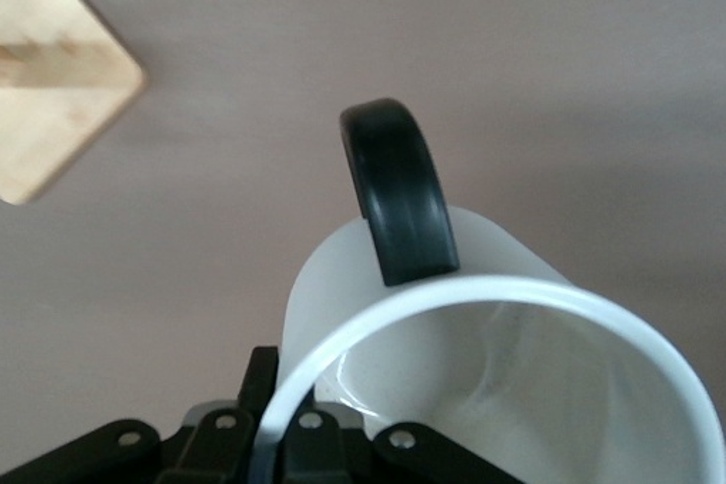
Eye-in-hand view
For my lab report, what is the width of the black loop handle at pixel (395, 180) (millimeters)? Just about 16 millimeters.
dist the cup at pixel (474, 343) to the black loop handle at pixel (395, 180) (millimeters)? approx 106 millimeters
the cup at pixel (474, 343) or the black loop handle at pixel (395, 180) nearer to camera The black loop handle is closer.
